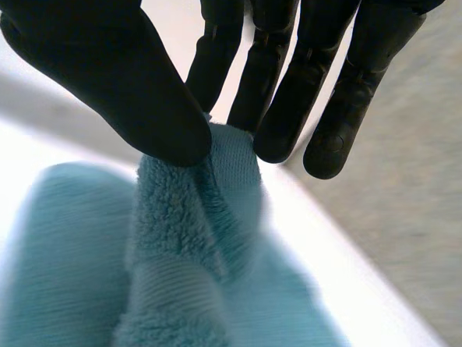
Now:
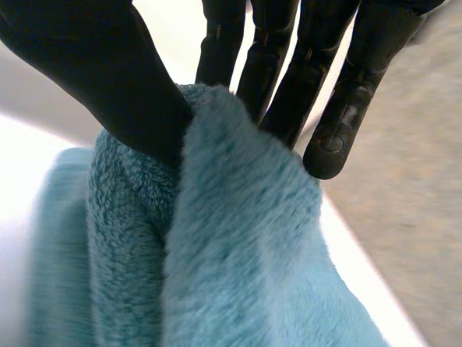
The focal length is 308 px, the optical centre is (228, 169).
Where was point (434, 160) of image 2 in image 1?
[432, 162]
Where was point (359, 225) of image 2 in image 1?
[366, 241]
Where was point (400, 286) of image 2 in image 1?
[420, 302]
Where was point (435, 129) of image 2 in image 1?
[427, 131]
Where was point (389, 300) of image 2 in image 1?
[413, 320]
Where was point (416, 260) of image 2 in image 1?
[433, 271]
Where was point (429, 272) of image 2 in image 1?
[450, 283]
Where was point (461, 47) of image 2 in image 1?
[437, 49]
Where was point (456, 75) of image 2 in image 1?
[437, 75]
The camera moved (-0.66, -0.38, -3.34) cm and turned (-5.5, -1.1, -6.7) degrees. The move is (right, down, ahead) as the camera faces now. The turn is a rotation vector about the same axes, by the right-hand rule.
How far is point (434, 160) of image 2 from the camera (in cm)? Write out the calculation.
Same point in image 1: (432, 162)
Lens distortion: small
Corrected for the turn = (432, 162) rotated by (5.5, 1.1, 6.7) degrees = (442, 157)
Disparity in x = 442 - 434 = 8 px, too small to triangulate
Depth ≈ 60.0 cm
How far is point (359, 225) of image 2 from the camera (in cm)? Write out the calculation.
Same point in image 1: (366, 241)
Lens distortion: small
Corrected for the turn = (366, 241) rotated by (5.5, 1.1, 6.7) degrees = (363, 227)
Disparity in x = 363 - 359 = 4 px, too small to triangulate
Depth ≈ 65.7 cm
